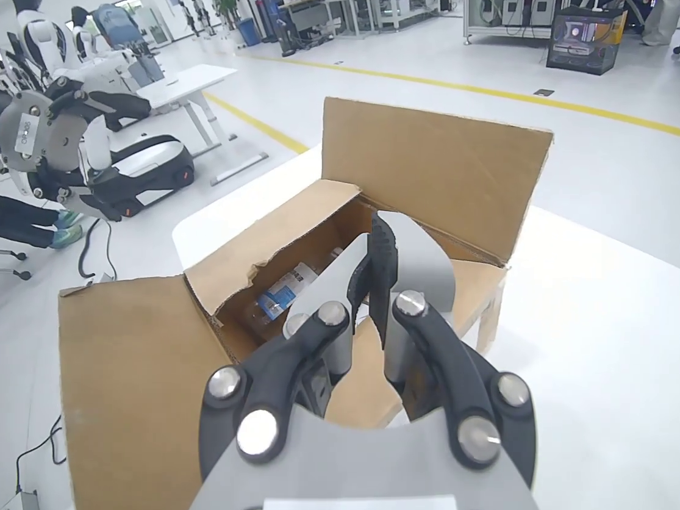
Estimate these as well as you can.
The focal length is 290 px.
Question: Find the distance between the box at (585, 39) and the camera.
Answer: 2.10 m

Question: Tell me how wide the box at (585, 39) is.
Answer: 0.50 m

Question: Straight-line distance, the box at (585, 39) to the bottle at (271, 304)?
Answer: 2.96 m

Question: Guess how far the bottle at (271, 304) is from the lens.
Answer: 0.43 m

